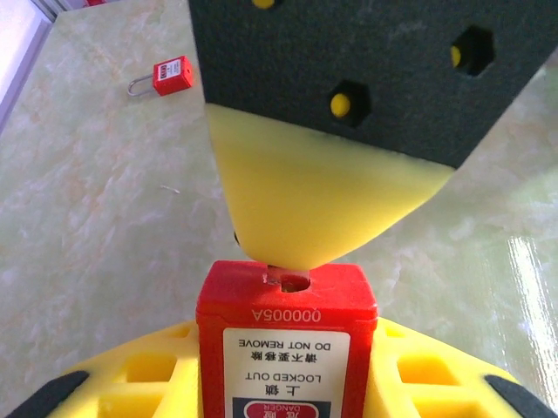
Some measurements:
How distant is the point at 128,398 from the point at 487,337? Report lengths in metres. 0.275
Point to a red padlock, then give the depth in metres. 286,335, 0.071 meters
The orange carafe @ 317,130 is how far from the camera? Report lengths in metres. Not found
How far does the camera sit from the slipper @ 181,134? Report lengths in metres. Not in the image
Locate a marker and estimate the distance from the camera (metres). Not in frame
